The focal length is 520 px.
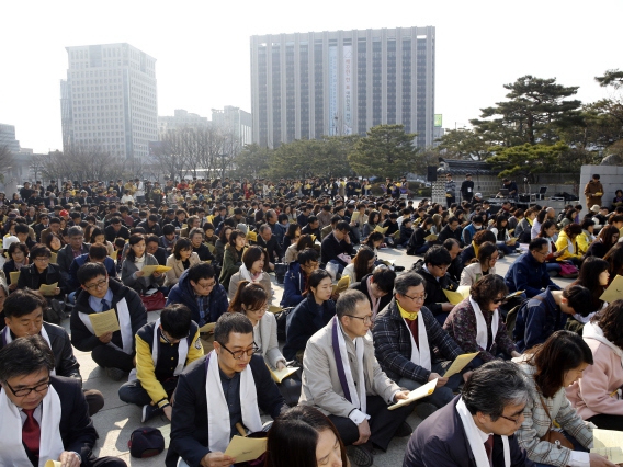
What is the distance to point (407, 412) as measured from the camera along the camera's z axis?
3.41 meters

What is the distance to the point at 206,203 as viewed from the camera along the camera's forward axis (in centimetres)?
1549

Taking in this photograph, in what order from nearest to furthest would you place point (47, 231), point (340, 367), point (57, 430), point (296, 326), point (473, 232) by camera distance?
point (57, 430), point (340, 367), point (296, 326), point (47, 231), point (473, 232)

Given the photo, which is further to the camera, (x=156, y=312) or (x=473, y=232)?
(x=473, y=232)

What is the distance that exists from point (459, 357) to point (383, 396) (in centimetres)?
57

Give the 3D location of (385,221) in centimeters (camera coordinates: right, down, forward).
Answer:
(175, -27, 1222)

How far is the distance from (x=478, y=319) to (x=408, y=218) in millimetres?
8112

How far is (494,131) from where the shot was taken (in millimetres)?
29685

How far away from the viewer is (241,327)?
262 cm

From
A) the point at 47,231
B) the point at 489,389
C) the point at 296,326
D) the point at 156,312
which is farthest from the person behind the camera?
the point at 47,231

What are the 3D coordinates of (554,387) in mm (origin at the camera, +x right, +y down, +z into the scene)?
(1280, 812, 2732)

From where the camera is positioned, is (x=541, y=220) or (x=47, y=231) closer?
(x=47, y=231)

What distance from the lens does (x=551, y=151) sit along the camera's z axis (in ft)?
76.9

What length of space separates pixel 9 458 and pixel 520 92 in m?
29.7

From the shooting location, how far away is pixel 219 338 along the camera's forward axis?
2.66 meters

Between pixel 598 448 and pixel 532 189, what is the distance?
22.8m

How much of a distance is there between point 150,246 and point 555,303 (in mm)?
5074

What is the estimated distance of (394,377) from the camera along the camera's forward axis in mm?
3726

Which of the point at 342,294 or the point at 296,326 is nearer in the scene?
the point at 342,294

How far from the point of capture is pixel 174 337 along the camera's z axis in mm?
3438

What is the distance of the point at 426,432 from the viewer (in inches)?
87.5

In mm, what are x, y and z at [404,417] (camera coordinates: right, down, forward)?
(606, 1202, 3384)

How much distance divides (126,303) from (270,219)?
6.08 m
